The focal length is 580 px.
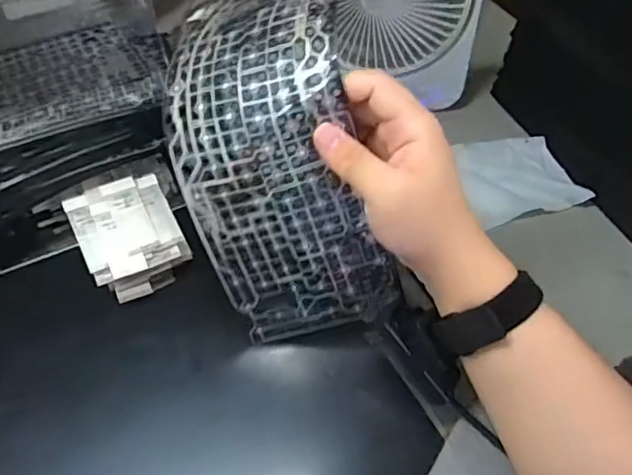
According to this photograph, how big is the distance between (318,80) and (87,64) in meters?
0.269

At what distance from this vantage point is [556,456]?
32.7 cm

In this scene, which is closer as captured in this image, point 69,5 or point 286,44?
point 286,44

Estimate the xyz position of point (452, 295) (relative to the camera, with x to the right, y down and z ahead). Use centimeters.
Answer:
(8.1, 3.4, 34.6)

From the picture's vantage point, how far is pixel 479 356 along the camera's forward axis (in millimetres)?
356

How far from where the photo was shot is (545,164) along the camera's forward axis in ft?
1.895

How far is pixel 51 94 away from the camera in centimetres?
46.7

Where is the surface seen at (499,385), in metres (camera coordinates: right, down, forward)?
(0.110, 0.088, 0.348)

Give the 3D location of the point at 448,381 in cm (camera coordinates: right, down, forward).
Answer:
(9.0, 9.8, 39.5)

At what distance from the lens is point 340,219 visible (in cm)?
38.4

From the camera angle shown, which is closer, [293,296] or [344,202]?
[344,202]

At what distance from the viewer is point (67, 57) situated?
51.2cm

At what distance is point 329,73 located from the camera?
323 millimetres

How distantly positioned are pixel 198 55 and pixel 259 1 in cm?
5.3

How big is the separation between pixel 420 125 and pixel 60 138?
0.272 meters

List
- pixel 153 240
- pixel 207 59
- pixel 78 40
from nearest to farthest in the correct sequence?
pixel 207 59
pixel 153 240
pixel 78 40

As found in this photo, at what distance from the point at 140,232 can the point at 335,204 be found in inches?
7.09

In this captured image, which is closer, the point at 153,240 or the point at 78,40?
the point at 153,240

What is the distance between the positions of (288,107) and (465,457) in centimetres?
25.5

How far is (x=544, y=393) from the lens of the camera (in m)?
0.330

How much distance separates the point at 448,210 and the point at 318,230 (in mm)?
92

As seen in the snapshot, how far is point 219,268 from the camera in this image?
0.408 meters

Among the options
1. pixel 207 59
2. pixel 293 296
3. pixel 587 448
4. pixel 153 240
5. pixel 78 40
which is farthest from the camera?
pixel 78 40
